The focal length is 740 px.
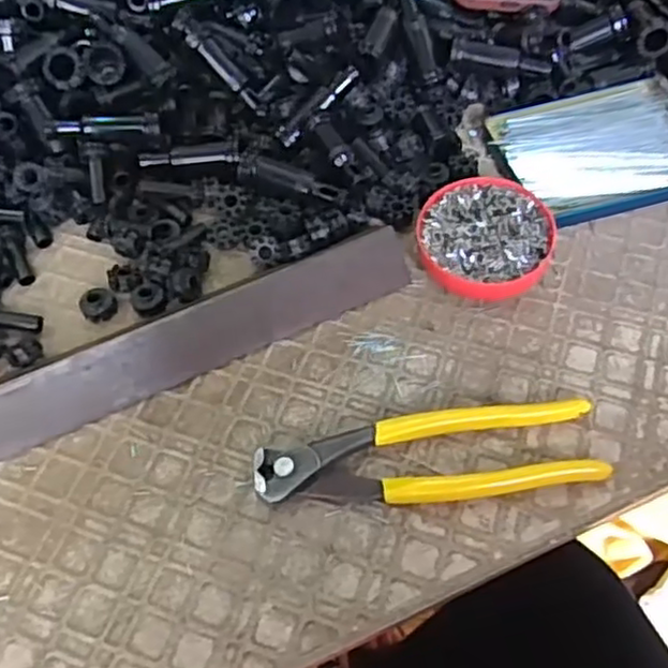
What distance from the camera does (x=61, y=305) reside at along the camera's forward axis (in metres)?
0.43

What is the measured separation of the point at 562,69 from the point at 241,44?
0.22 metres

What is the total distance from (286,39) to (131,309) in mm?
215

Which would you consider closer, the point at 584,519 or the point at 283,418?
the point at 584,519

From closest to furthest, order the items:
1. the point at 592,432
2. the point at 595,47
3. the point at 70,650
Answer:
the point at 70,650
the point at 592,432
the point at 595,47

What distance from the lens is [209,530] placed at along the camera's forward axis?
353 millimetres

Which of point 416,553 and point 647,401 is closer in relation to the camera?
point 416,553

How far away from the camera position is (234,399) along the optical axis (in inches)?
15.39

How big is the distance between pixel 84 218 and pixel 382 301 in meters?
0.19

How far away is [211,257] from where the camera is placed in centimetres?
44.6

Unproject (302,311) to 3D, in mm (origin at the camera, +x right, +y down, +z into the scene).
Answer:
(-17, -12, 412)

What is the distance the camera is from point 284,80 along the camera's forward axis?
20.31 inches

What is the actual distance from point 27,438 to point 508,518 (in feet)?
0.80

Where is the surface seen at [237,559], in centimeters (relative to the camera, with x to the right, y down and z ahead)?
(-4.4, 10.4, 34.3)

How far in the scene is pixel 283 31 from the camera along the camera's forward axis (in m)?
0.50

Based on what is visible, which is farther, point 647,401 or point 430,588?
point 647,401

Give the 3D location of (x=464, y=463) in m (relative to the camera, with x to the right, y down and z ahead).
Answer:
(0.065, 0.064, 0.362)

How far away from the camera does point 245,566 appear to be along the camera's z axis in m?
0.34

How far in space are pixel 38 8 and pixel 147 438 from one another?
289 millimetres

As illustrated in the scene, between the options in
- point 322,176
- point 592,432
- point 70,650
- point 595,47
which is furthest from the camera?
point 595,47

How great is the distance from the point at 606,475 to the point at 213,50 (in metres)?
0.35

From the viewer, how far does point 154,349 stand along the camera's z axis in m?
0.39

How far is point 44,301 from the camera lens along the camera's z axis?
0.43m
